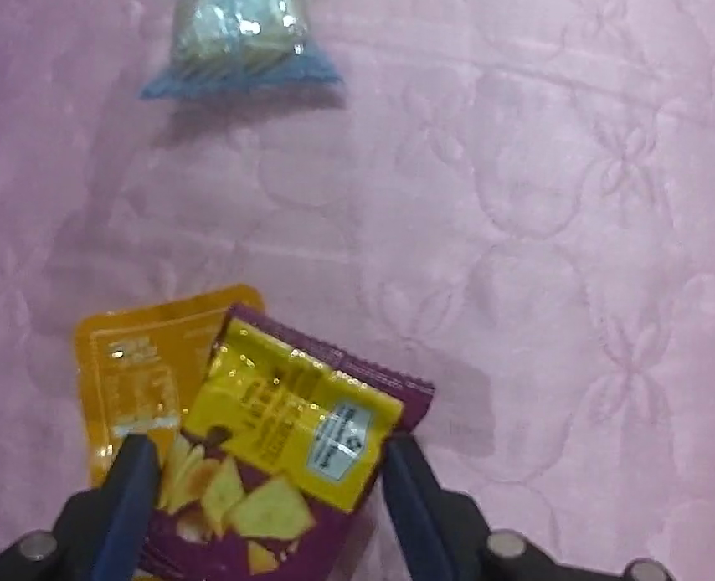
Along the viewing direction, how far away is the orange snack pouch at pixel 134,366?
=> The depth is 146 mm.
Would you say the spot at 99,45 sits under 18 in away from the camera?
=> yes
